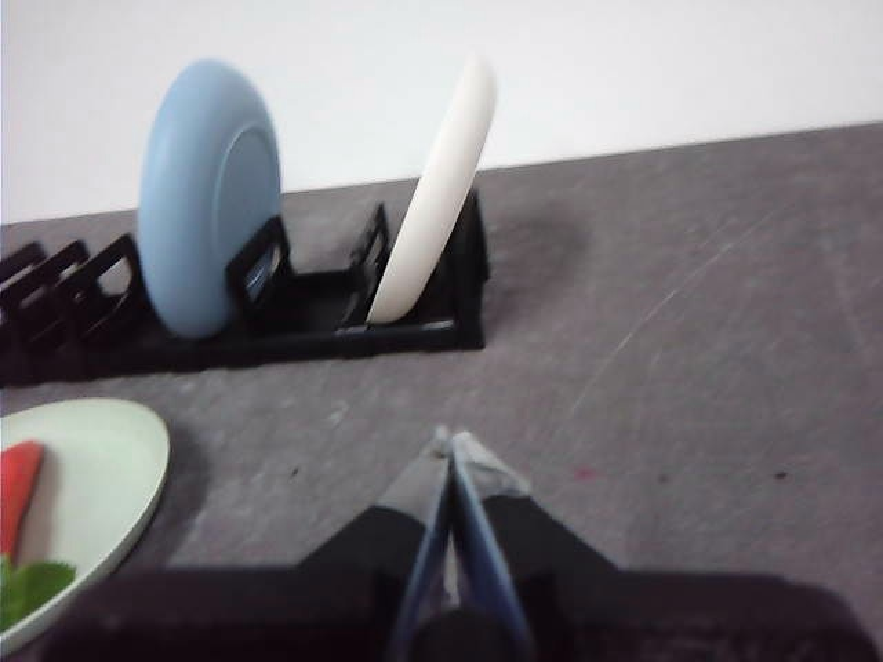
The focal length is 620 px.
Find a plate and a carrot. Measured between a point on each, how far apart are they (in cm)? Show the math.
Plate: at (210, 178), depth ≈ 37.8 cm
Carrot: at (20, 461), depth ≈ 36.8 cm
Offset across the image ≈ 20.1 cm
Depth offset = 37.8 - 36.8 = 1.0 cm
Straight-line distance = sqrt(offset across the image^2 + depth offset^2) = sqrt(20.1^2 + 1.0^2) = 20.1 cm
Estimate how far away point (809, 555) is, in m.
0.255
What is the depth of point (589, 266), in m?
0.501
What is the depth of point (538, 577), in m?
0.067
